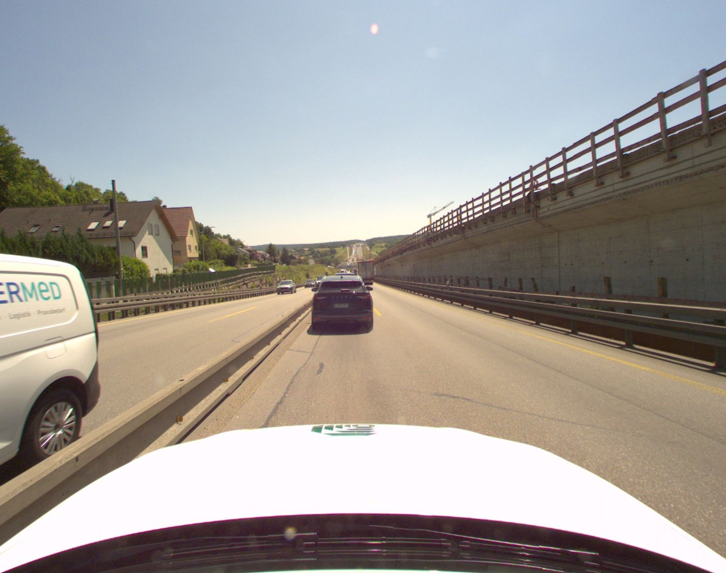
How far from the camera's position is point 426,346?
8596 millimetres

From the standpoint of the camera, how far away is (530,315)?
1474cm

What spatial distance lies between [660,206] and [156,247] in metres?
49.4

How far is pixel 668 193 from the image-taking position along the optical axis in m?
11.1

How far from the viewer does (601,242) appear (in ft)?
49.1

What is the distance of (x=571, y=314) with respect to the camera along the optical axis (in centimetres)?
1022

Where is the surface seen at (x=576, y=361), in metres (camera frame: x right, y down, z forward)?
(3.65, 1.26, 7.06)

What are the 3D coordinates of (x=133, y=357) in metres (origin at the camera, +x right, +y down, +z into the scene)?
(-2.67, 0.81, 4.40)

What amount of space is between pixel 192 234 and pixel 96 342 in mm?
69691

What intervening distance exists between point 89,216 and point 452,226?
40940mm

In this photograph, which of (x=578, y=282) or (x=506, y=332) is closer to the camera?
(x=506, y=332)

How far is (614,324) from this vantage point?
8.61 meters

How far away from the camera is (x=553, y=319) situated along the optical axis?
13129 mm

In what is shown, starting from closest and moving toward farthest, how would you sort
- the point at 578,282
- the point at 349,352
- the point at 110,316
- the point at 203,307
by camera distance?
the point at 110,316, the point at 349,352, the point at 578,282, the point at 203,307

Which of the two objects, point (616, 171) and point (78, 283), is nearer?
point (78, 283)

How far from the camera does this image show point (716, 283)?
10.7 meters

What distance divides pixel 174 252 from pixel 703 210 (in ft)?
183

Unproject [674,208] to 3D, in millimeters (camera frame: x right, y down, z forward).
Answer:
(8835, -2216, 11750)

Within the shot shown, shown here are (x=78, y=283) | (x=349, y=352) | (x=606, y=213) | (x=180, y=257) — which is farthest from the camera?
(x=180, y=257)

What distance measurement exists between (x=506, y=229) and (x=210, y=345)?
16.5 meters

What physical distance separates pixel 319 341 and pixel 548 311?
6.56 meters

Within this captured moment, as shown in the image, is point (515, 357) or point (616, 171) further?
point (616, 171)

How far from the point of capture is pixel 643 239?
13001mm
